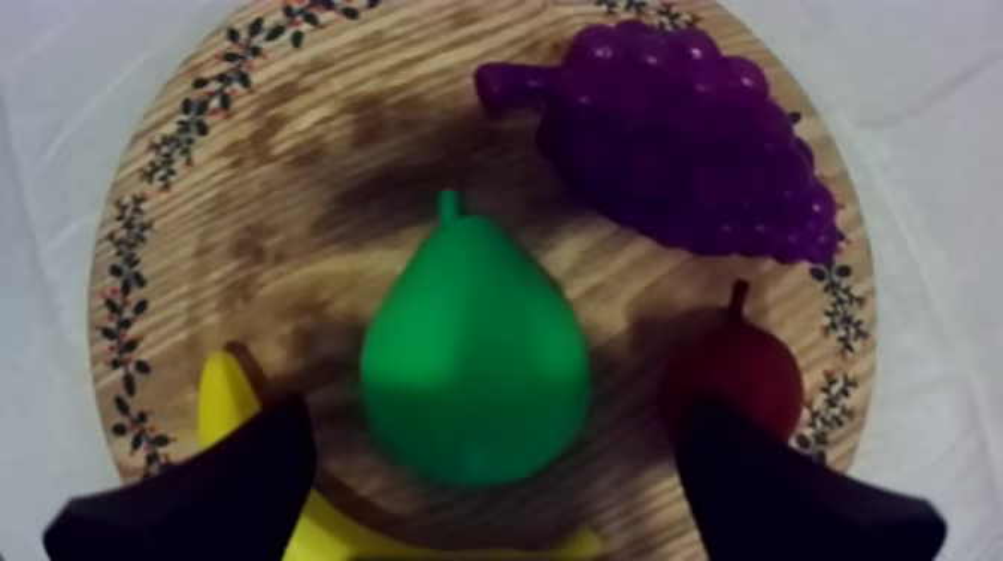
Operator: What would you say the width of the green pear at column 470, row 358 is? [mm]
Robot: To fit around the green pear at column 470, row 358, the fingers should spread 63 millimeters.
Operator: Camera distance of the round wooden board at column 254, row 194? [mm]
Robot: Seen from the camera, the round wooden board at column 254, row 194 lies at a depth of 191 millimeters.
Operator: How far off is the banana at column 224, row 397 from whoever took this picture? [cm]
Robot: In camera coordinates, the banana at column 224, row 397 has a depth of 16.8 centimeters.
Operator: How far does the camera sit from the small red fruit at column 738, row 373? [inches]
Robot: The camera sees the small red fruit at column 738, row 373 at a depth of 6.2 inches.
